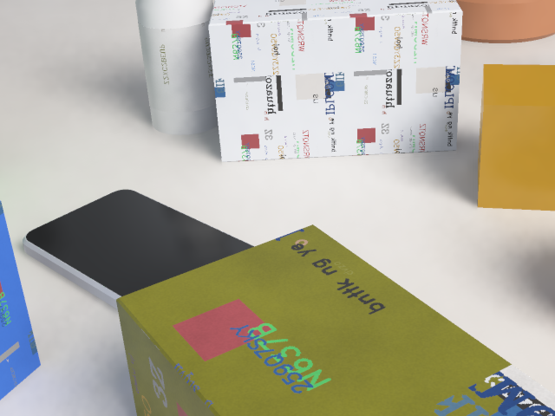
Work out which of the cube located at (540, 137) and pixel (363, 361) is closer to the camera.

Pixel (363, 361) is closer.

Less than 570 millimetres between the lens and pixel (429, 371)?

yes

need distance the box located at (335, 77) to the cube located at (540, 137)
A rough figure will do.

Best guess: 118 millimetres.

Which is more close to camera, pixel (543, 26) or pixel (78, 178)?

Pixel (78, 178) is nearer the lens.

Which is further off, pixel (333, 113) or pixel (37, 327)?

Pixel (333, 113) is the farther one.

